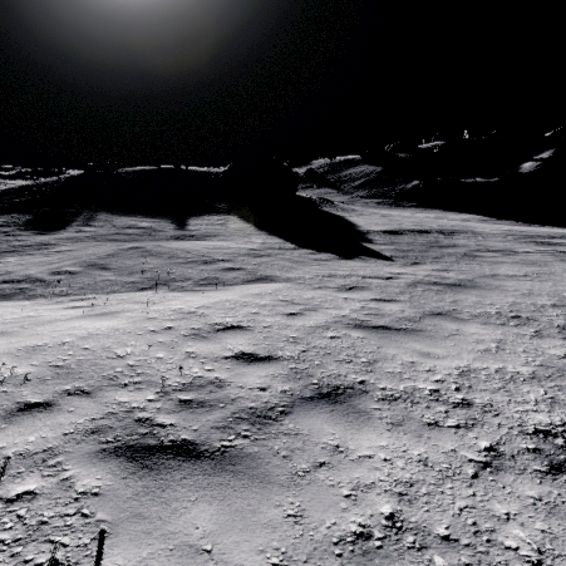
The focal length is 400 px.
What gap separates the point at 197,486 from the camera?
271cm

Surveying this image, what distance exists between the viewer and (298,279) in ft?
31.7

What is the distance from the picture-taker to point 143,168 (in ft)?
98.7

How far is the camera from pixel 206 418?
352 cm

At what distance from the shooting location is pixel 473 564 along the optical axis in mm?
2284

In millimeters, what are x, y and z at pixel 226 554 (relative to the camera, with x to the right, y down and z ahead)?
(-324, 1553, 2212)

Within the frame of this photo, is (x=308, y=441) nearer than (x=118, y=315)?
Yes

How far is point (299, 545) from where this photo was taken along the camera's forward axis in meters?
2.32

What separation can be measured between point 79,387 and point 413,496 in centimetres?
313

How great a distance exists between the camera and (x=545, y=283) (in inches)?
398

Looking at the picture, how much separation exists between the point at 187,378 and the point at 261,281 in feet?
17.8

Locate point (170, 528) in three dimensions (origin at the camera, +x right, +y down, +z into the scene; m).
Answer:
(-0.69, 1.49, 2.34)

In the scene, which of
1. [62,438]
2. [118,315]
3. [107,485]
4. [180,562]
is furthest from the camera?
[118,315]

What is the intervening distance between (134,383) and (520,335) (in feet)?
19.1

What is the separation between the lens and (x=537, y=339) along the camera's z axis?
632cm

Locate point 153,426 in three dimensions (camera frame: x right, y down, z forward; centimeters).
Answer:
(-111, 123, 334)

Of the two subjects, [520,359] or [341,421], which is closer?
[341,421]

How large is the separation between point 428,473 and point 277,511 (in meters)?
1.23

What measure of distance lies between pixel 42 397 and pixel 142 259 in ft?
27.1

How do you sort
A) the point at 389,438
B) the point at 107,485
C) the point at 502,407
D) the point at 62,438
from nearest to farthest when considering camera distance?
1. the point at 107,485
2. the point at 62,438
3. the point at 389,438
4. the point at 502,407

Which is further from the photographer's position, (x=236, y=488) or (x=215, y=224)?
(x=215, y=224)

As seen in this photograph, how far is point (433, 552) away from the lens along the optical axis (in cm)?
234

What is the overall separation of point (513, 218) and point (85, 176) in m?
46.5
